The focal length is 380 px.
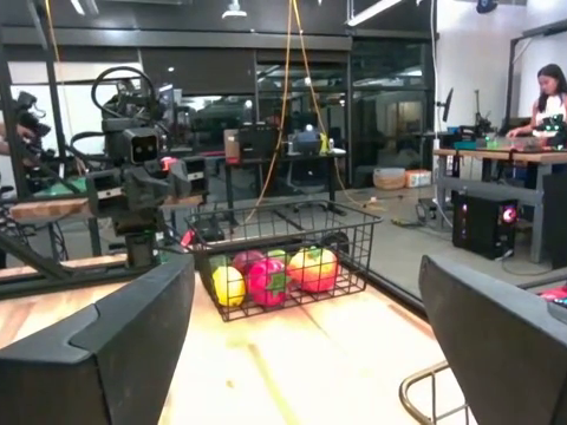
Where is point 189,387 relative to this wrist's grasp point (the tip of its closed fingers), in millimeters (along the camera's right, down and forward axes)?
(-110, 169, 300)

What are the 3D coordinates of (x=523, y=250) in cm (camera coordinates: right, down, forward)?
(199.4, 31.8, 318.7)

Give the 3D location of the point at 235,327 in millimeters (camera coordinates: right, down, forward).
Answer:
(-66, 159, 531)

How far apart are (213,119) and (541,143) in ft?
10.217

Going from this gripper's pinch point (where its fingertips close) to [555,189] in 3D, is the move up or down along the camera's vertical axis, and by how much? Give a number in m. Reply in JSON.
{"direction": "up", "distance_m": 0.186}

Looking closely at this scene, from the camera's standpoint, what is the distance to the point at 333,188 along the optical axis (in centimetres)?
472.4

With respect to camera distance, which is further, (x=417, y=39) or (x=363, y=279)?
(x=417, y=39)

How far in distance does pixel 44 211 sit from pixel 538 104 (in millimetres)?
3649

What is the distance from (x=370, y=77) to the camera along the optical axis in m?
4.827

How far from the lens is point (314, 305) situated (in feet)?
1.942

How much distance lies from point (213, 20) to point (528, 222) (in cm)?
362.7

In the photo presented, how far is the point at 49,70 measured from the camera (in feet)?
11.307

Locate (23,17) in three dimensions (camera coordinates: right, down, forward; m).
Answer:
(-2.337, -1.754, 3.400)

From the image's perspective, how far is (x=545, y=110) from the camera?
3169 mm

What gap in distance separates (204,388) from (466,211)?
3279 mm

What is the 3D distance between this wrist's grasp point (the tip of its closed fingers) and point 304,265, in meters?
0.489

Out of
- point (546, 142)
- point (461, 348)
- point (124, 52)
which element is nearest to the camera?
point (461, 348)

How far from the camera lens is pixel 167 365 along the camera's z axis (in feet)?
0.286

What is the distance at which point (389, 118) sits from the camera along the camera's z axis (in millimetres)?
4990

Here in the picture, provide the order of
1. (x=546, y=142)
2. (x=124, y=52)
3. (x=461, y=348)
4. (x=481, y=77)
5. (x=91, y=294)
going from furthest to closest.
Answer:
(x=481, y=77) > (x=124, y=52) > (x=546, y=142) > (x=91, y=294) > (x=461, y=348)

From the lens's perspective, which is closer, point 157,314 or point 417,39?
point 157,314

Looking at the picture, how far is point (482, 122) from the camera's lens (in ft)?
11.828

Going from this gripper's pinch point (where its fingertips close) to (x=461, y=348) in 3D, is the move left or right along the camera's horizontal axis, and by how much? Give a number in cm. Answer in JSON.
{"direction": "right", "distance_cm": 3.1}

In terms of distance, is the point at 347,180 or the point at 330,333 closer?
the point at 330,333

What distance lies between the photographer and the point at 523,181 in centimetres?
308.8

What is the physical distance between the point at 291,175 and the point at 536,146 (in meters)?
2.516

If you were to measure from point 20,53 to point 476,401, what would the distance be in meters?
4.571
